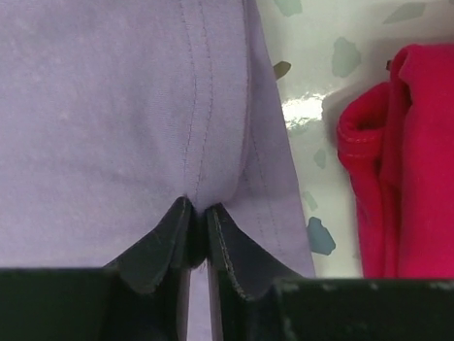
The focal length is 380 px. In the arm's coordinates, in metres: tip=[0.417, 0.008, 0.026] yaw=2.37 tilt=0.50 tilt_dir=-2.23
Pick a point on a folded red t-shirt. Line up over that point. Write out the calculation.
Folded red t-shirt: at (446, 165)
Going straight down, the gripper lands at: (198, 206)
Error right in the image ≈ 0.079 m
Error up in the image ≈ 0.028 m
Image right, in the arm's axes = (cos(yaw), sin(yaw)) = (cos(2.37), sin(2.37)) = (-0.717, 0.697)
Image up, in the arm's axes = (-sin(yaw), cos(yaw)) = (-0.697, -0.717)
Move = error right × image right + error up × image up = 0.079 × (-0.717, 0.697) + 0.028 × (-0.697, -0.717) = (-0.076, 0.035) m
New position = tip + move = (0.417, 0.008) + (-0.076, 0.035) = (0.341, 0.043) m
Length of the move = √((-0.076)² + 0.035²) = 0.084 m
Lined up to begin with (within 0.02 m)? 0.084 ≥ 0.02, so no
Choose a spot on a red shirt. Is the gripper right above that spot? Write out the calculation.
Red shirt: at (446, 145)
Going straight down, the gripper lands at: (198, 206)
Error right in the image ≈ 0.076 m
Error up in the image ≈ 0.035 m
Image right, in the arm's axes = (cos(yaw), sin(yaw)) = (cos(2.37), sin(2.37)) = (-0.717, 0.697)
Image up, in the arm's axes = (-sin(yaw), cos(yaw)) = (-0.697, -0.717)
Move = error right × image right + error up × image up = 0.076 × (-0.717, 0.697) + 0.035 × (-0.697, -0.717) = (-0.079, 0.028) m
New position = tip + move = (0.417, 0.008) + (-0.079, 0.028) = (0.338, 0.036) m
Length of the move = √((-0.079)² + 0.028²) = 0.084 m
Lined up (within 0.02 m)? 0.084 ≥ 0.02, so no
